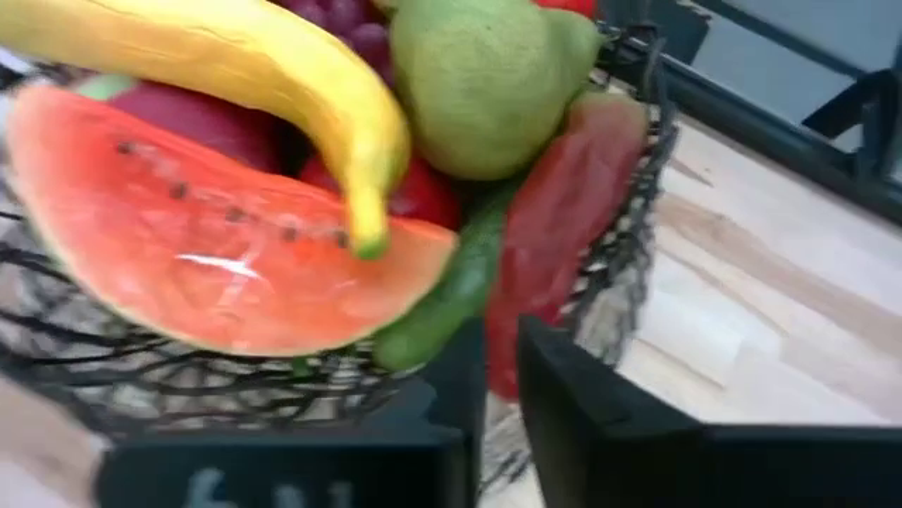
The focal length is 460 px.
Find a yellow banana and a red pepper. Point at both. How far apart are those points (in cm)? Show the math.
Yellow banana: pixel (236, 50), depth ~ 16.0 cm
Red pepper: pixel (571, 195), depth ~ 16.4 cm
Gap across the image ~ 13.0 cm
Depth gap = 16.4 - 16.0 = 0.4 cm
Straight-line distance = sqrt(gap across the image**2 + depth gap**2) = sqrt(13.0**2 + 0.4**2) = 13.0 cm
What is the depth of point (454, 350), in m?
0.084
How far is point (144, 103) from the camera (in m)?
0.171
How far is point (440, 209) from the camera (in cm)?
19.5
